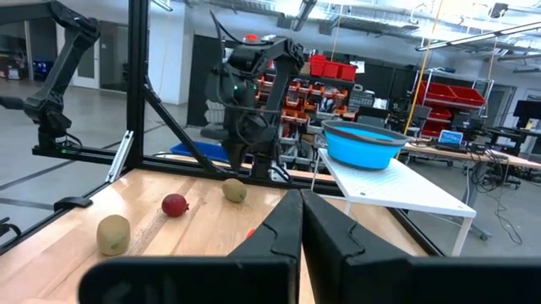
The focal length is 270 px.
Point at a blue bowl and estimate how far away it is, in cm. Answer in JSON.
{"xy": [365, 144], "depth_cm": 54.9}
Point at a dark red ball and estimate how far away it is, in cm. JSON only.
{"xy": [175, 207], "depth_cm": 54.6}
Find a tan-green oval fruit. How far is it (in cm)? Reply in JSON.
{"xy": [113, 227], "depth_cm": 42.2}
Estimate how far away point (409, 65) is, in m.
4.443
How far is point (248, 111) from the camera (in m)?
0.576
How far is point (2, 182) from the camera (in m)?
2.147
